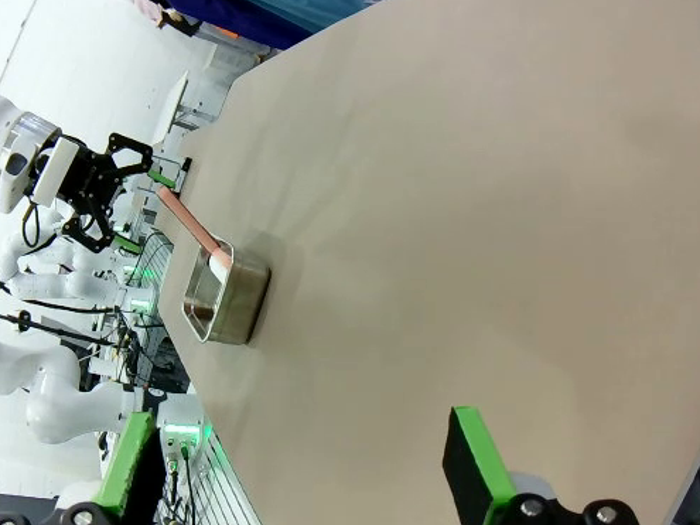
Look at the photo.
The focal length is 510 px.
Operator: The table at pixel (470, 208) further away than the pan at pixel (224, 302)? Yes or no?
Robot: No
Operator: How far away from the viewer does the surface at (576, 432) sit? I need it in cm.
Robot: 23.7 centimeters
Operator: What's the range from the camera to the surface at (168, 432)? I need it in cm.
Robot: 101.8 centimeters
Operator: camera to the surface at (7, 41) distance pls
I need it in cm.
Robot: 385.1 centimeters
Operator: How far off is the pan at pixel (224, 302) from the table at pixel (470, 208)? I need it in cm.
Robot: 33.9 centimeters
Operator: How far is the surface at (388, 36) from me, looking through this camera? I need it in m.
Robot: 0.544 meters
